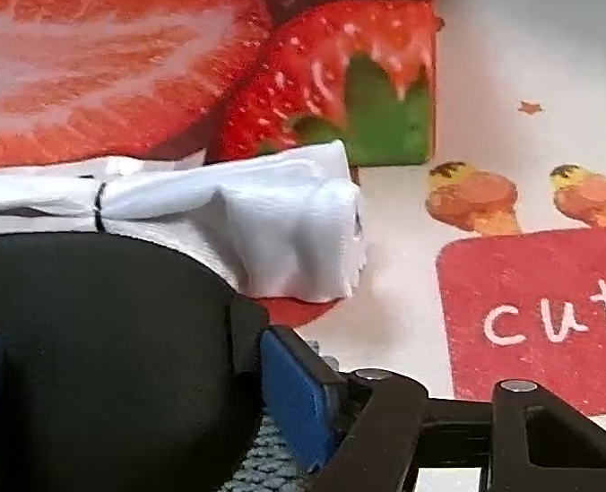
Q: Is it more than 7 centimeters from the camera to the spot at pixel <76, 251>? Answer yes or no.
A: Yes.
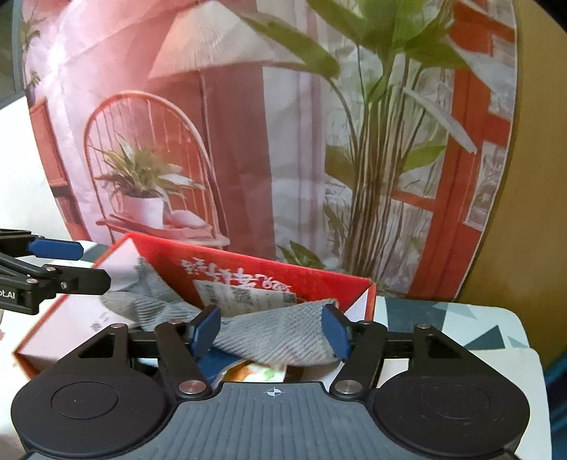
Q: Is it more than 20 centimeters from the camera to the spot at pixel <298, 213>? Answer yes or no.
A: Yes.
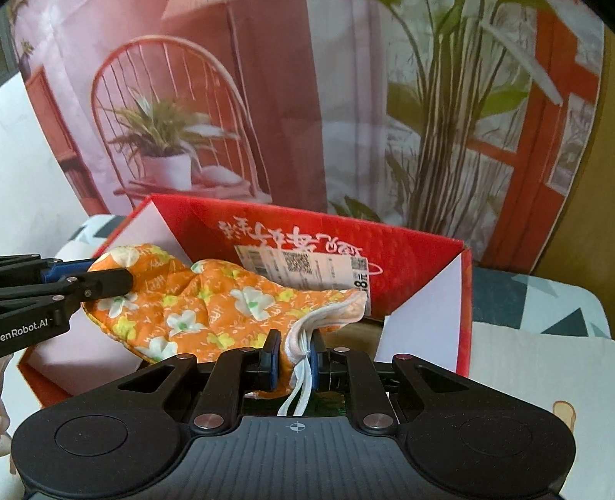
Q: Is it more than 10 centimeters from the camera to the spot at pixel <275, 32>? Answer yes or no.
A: Yes.
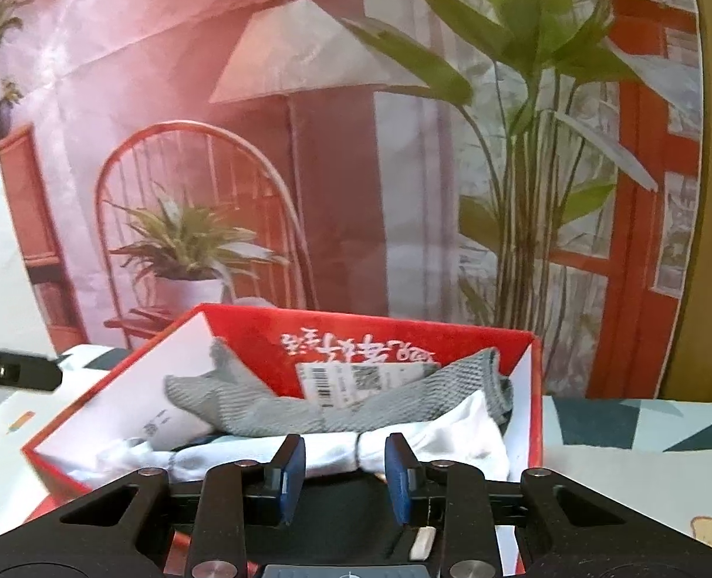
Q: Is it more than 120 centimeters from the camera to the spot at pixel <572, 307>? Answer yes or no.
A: No.
